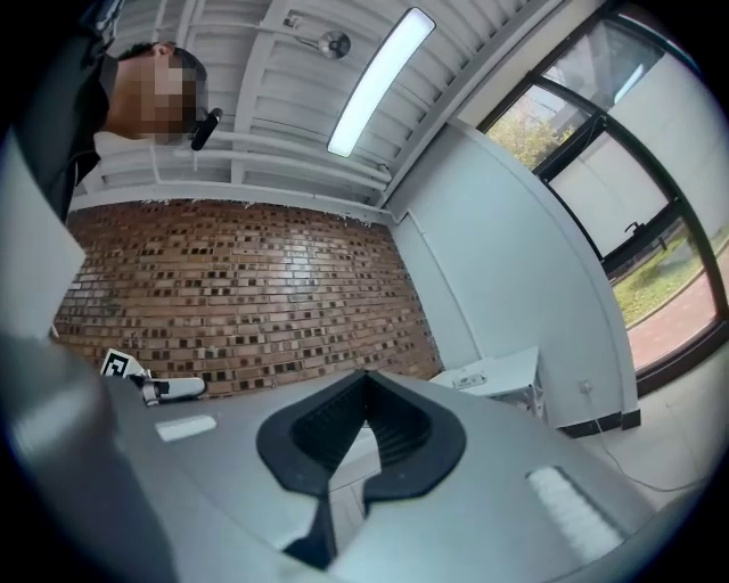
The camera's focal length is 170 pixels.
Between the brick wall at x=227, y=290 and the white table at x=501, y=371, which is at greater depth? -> the brick wall
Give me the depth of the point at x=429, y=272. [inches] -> 62 in
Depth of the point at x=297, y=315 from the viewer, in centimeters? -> 104 cm
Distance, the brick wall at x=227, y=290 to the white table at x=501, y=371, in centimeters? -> 164 cm
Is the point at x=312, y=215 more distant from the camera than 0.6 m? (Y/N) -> Y
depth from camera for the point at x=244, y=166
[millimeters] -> 1148 mm
